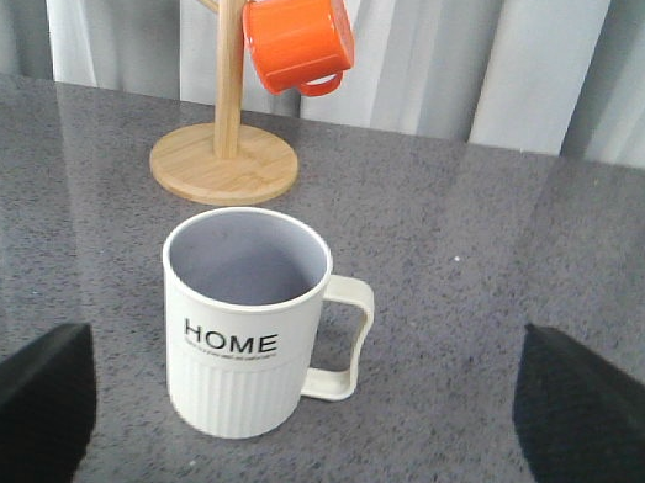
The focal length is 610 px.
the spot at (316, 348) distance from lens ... 388 millimeters
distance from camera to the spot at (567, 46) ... 575 millimeters
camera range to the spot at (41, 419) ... 86 millimeters
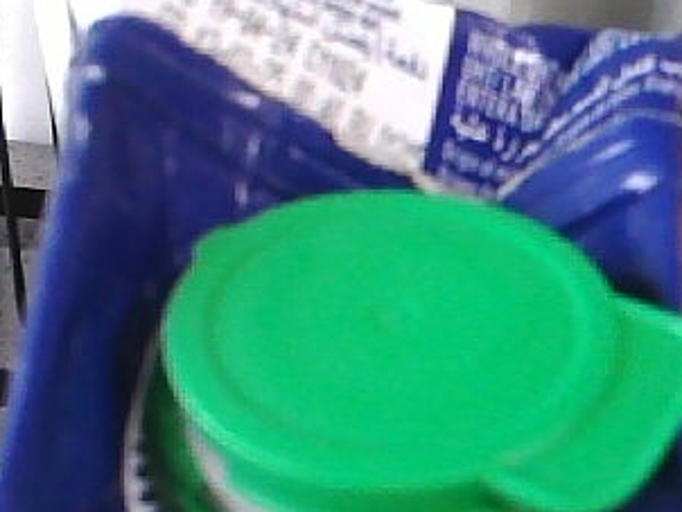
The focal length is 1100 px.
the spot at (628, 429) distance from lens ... 67 millimeters
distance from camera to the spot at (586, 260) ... 76 millimeters
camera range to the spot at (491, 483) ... 64 millimeters
